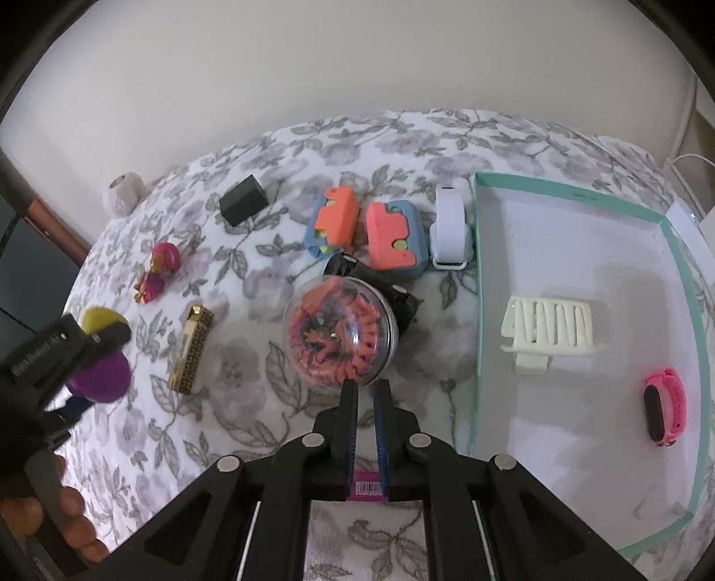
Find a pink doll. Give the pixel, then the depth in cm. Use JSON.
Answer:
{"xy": [156, 270], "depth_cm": 25.5}

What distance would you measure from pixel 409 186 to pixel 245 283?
0.181 metres

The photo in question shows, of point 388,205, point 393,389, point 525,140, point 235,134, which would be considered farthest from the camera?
point 235,134

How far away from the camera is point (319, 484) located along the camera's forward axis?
0.063m

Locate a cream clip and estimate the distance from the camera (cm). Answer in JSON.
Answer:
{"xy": [549, 334], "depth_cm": 11.5}

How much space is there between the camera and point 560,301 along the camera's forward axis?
119mm

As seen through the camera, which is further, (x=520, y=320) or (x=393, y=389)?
(x=393, y=389)

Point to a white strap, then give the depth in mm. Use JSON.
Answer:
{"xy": [451, 228], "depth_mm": 168}

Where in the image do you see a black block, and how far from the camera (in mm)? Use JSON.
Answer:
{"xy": [244, 205], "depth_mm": 267}

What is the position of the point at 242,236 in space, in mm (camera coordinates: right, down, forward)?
(-129, -84, 268)

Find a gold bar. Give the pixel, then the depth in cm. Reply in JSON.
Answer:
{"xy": [191, 348], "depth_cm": 20.4}

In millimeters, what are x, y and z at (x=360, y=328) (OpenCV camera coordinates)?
(-1, 7, 149)

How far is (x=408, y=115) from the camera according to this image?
12.27 inches

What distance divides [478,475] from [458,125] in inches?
14.83

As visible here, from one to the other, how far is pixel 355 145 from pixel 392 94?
0.136m

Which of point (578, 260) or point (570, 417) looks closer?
point (570, 417)

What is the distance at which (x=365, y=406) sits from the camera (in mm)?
170

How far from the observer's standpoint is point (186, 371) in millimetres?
196

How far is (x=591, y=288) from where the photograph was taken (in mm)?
161

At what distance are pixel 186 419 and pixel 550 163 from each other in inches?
18.07

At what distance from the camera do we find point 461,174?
0.785ft

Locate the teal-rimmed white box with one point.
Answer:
(481, 313)

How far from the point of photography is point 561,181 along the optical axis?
213mm
